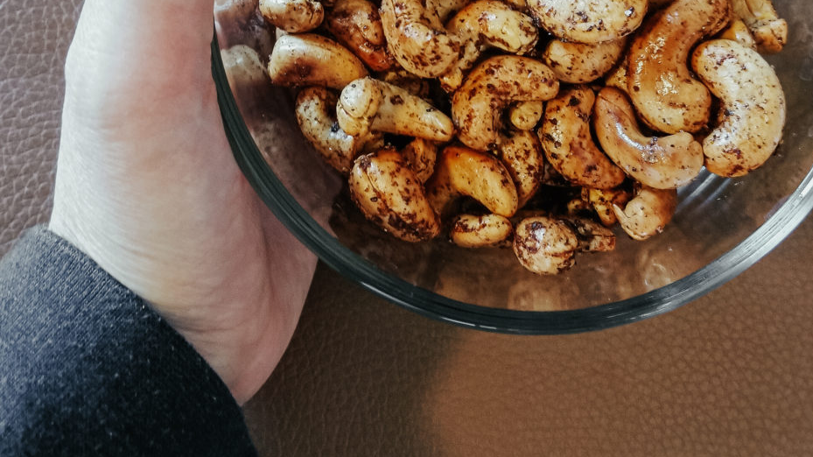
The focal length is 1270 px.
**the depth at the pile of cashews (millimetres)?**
268 mm

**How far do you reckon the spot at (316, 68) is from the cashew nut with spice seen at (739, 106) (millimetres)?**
88 mm

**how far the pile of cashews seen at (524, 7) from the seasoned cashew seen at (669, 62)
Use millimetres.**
32 mm

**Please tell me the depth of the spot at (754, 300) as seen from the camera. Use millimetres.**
321 mm

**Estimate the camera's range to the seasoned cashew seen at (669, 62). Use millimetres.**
265 mm

